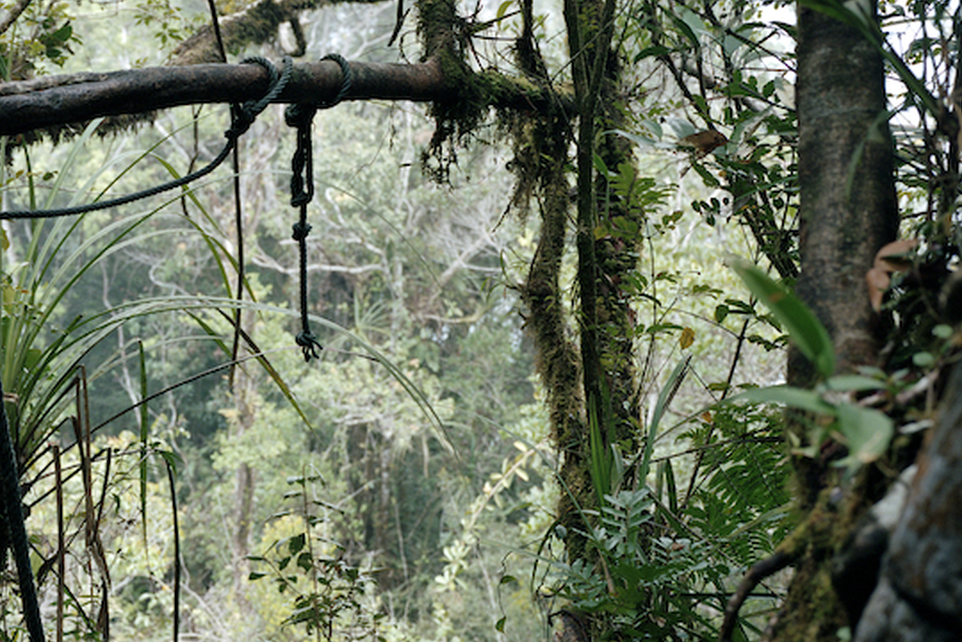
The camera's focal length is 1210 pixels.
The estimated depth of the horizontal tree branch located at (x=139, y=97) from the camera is 2.2 metres.
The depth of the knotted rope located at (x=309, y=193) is 2.7 metres.
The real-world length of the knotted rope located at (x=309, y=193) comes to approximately 0.7 metres.
